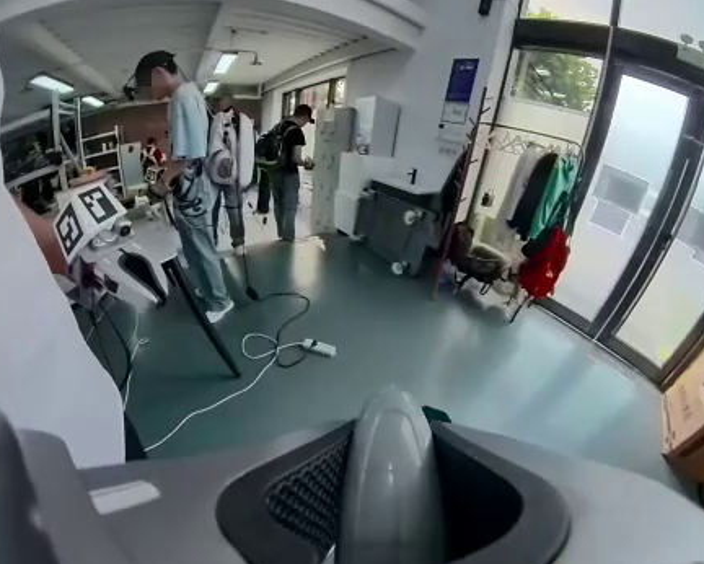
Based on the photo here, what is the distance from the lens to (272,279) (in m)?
2.13

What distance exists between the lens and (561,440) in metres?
0.87

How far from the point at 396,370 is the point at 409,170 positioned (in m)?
2.23

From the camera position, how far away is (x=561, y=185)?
1297 mm

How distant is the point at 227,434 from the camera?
97.7cm

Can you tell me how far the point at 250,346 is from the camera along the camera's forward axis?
4.787ft

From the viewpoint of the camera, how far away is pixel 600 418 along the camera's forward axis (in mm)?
932

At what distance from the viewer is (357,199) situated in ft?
9.29

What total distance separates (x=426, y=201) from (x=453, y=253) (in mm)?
569

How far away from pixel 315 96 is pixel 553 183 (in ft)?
15.86

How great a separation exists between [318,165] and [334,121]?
668 millimetres

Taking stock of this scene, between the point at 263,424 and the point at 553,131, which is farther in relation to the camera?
the point at 553,131

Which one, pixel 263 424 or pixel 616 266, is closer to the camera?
pixel 263 424

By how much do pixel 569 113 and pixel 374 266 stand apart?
229.2 centimetres

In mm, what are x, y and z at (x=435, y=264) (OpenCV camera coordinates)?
(871, -191, 2471)

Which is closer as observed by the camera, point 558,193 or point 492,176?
point 558,193

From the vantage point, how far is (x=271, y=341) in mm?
1507

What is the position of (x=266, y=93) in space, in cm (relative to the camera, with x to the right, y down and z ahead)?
(-231.5, -473.4, 550.3)

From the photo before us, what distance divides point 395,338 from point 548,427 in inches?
43.70

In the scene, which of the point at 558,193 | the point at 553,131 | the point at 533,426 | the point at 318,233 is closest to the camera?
the point at 533,426

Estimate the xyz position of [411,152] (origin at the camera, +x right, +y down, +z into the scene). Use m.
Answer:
(0.620, -1.472, 2.569)

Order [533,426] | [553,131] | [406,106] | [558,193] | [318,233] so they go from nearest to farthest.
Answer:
[533,426], [558,193], [553,131], [406,106], [318,233]

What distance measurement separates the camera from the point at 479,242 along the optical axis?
2398 millimetres
